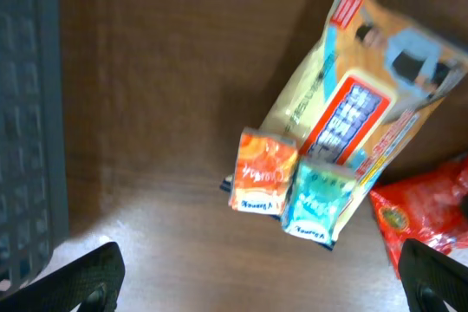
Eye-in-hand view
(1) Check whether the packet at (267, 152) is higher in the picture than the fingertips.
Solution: yes
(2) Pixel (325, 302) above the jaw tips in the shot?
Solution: no
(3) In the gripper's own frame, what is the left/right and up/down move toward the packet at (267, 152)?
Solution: right: 4 millimeters and down: 34 millimeters
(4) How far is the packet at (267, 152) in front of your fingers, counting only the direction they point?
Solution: 155 millimeters
